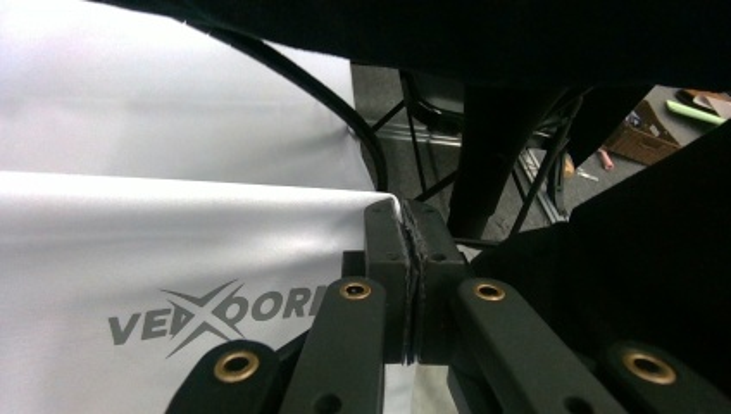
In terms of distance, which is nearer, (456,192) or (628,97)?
(456,192)

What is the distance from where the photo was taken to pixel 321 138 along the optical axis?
0.265 metres

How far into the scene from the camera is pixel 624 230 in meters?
0.277

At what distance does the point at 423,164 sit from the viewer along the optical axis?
1295mm

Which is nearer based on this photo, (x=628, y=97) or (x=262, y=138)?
(x=262, y=138)

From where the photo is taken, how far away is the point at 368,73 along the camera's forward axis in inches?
61.44

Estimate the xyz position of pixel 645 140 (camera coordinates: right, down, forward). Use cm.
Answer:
(118.2, -28.1, 156.6)

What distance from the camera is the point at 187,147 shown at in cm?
23.5

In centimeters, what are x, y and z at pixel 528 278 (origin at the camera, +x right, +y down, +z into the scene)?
(12.9, 5.6, 29.5)

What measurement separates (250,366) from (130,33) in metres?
0.341

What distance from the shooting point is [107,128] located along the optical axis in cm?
23.1

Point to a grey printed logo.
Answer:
(214, 316)

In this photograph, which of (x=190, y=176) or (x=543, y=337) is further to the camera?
(x=190, y=176)

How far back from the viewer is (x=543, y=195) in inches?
52.22

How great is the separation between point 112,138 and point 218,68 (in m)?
0.103

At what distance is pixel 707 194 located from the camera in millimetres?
234

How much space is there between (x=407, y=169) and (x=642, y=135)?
106.9 centimetres

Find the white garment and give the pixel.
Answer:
[173, 250]

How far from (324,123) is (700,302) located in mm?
269
